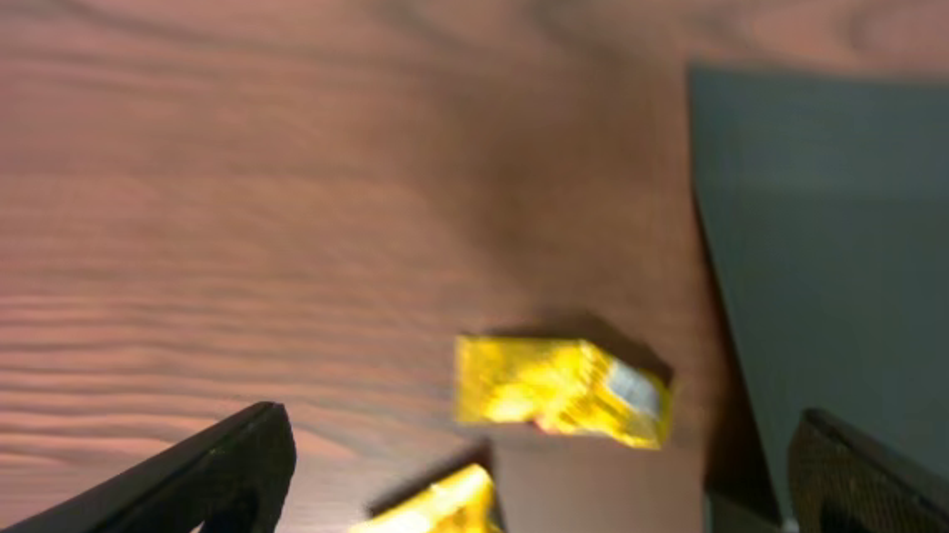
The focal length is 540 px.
[request] After a 0.06m push forward along its pointing axis, is the end effector still shy of the yellow snack packet located at (553,383)?
[reply] Yes.
